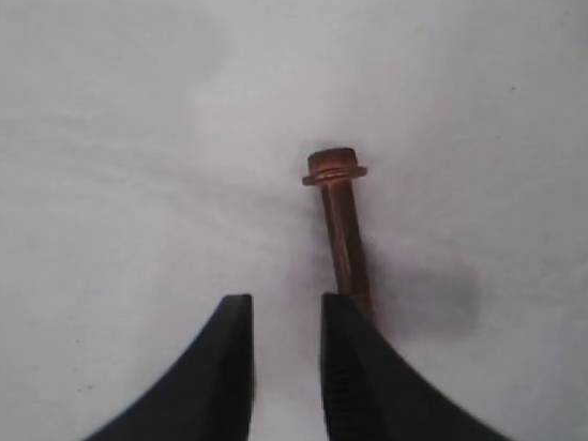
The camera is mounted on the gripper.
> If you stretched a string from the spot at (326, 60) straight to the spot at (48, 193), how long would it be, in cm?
11 centimetres
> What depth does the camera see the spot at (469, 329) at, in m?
0.18 metres
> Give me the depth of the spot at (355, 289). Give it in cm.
17 centimetres
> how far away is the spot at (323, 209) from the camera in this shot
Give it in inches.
7 inches
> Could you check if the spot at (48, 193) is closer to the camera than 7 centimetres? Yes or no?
no
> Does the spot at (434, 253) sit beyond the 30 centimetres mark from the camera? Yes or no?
no
